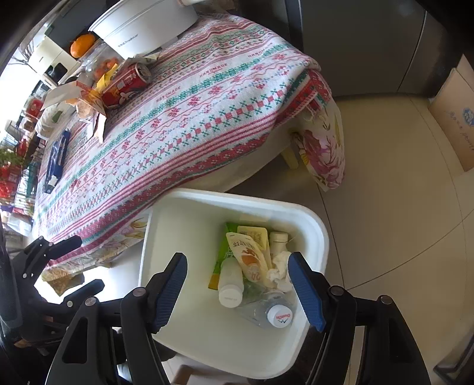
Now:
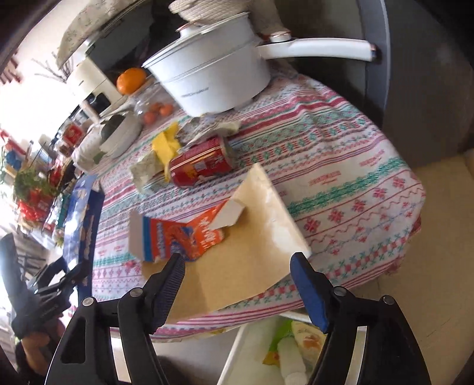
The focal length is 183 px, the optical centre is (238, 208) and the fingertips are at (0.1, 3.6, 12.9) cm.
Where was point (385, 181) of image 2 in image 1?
[266, 59]
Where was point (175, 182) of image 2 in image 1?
[105, 103]
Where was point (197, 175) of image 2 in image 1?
[119, 93]
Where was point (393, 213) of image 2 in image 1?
[268, 76]
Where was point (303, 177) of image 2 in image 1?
[196, 74]
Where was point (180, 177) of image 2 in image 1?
[108, 97]
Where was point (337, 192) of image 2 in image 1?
[221, 76]
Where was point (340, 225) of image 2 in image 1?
[217, 94]
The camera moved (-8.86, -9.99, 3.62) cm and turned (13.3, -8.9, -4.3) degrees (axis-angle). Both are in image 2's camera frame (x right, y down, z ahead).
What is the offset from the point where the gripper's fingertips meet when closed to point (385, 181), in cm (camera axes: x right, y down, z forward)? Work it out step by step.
Same point in image 1: (266, 59)
Lens distortion: too large to triangulate
Depth ≈ 14.8 cm
Right of the camera ≈ 15.9 cm
Down from the camera ≈ -2.8 cm
Offset = (right, down, depth) - fingertips = (15.9, -2.8, 14.8) - (0.1, 3.6, 12.9) = (15.8, -6.4, 1.9) cm
Would closing now pinch that exact spot? no
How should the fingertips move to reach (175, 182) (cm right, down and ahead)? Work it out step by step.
Same point in image 1: (105, 103)
Lens distortion: too large to triangulate
Depth ≈ 24.1 cm
Right of the camera ≈ -8.7 cm
Down from the camera ≈ -3.6 cm
Offset = (right, down, depth) - fingertips = (-8.7, -3.6, 24.1) - (0.1, 3.6, 12.9) = (-8.8, -7.2, 11.2) cm
Would closing now pinch that exact spot? no
